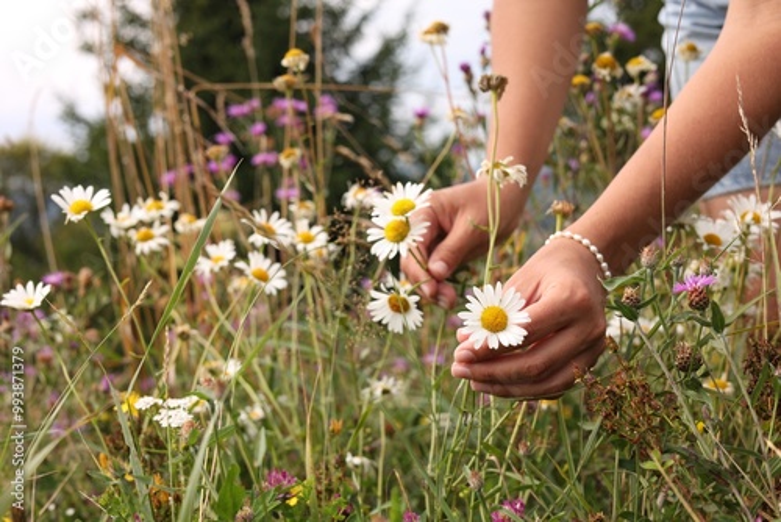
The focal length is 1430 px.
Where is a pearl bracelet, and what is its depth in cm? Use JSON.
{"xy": [588, 246], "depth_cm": 108.7}
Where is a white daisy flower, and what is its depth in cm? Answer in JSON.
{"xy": [495, 318], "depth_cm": 100.2}
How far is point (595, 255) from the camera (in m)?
1.089
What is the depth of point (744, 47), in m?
1.095
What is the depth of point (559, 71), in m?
1.392
